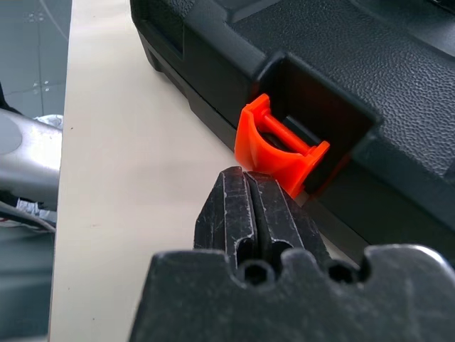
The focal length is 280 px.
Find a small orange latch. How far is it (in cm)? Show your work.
Pixel: (289, 167)
Edge pixels: (239, 118), (309, 173)
Size in the image = √((309 − 239)² + (173 − 118)²) = 89 px
Real size ≈ 2.9 cm
Distance from the camera = focal length × real size ÷ size in the image = 280 × 2.9 ÷ 89 = 9.1 cm
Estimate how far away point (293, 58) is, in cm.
9.1
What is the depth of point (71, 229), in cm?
12.3
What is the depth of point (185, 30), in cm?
11.0
